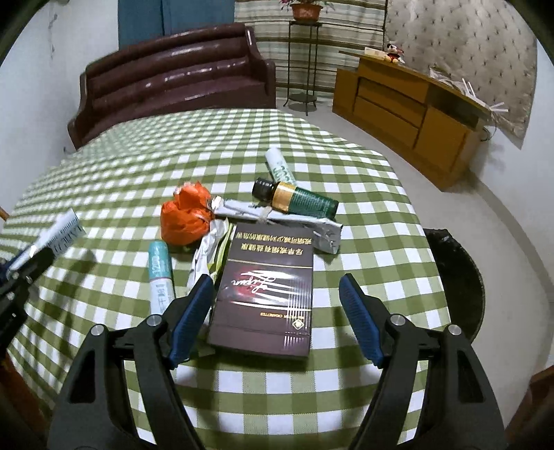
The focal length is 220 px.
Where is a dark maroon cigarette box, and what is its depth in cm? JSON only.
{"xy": [263, 294], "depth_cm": 10.4}
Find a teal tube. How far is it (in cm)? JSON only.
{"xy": [161, 273], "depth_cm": 12.2}
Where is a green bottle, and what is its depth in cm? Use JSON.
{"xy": [298, 201], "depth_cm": 15.5}
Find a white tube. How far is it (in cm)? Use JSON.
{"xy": [280, 166], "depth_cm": 19.6}
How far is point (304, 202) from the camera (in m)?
0.154
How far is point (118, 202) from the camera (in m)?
0.189
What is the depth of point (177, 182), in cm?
20.5
